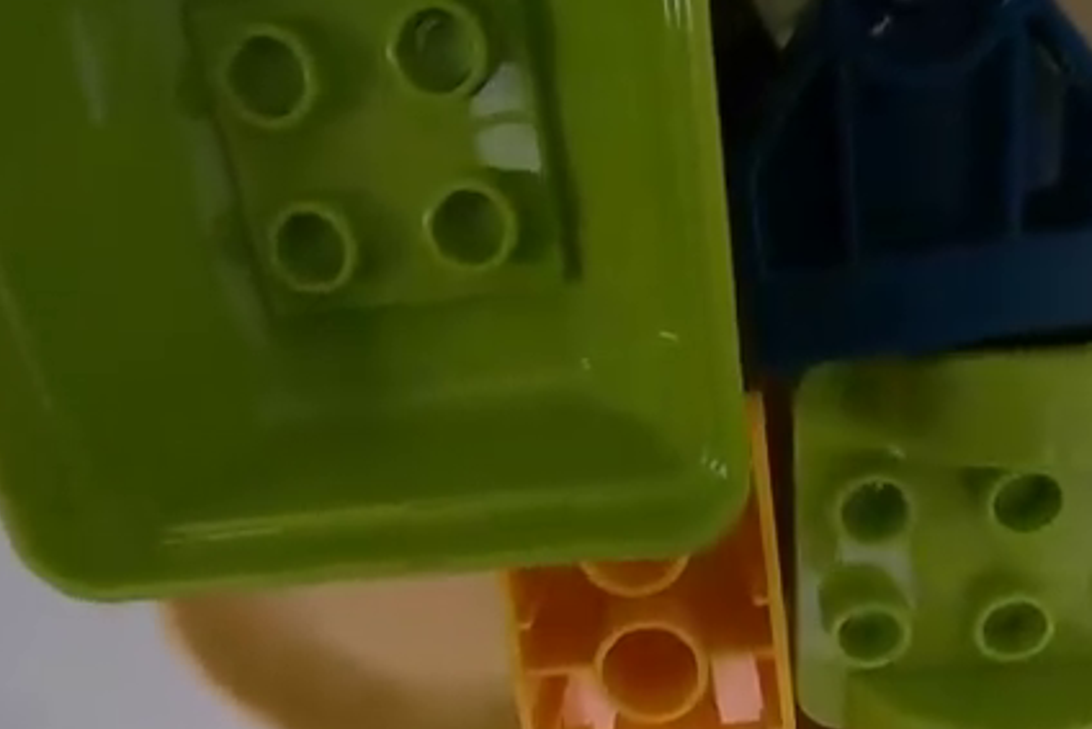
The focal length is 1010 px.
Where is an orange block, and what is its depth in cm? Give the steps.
Position in the image: (655, 699)
Opposite edges: (515, 677), (787, 651)
Size in the image = sqrt((787 - 515)**2 + (677 - 651)**2) = 273 px
True size ~ 3.2 cm
Depth = focal length * true size / size in the image = 1010 * 3.2 / 273 = 11.8 cm
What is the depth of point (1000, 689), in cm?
11.2
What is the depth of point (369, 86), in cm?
9.5
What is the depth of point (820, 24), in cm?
7.8
